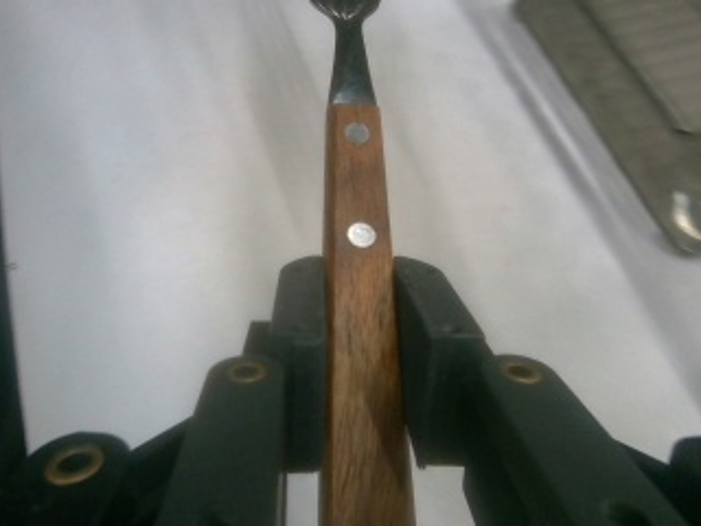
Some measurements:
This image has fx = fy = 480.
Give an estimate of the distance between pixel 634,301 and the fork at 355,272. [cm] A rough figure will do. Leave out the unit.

15

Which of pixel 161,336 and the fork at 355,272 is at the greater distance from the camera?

pixel 161,336

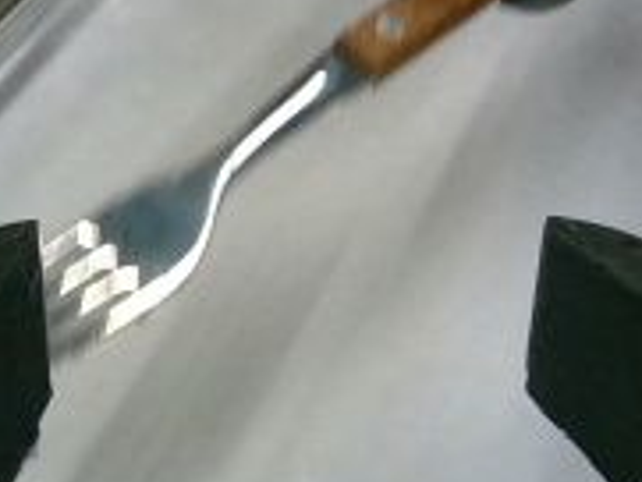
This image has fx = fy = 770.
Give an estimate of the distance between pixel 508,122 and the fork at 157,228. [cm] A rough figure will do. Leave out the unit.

14

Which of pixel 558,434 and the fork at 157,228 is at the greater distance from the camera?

pixel 558,434

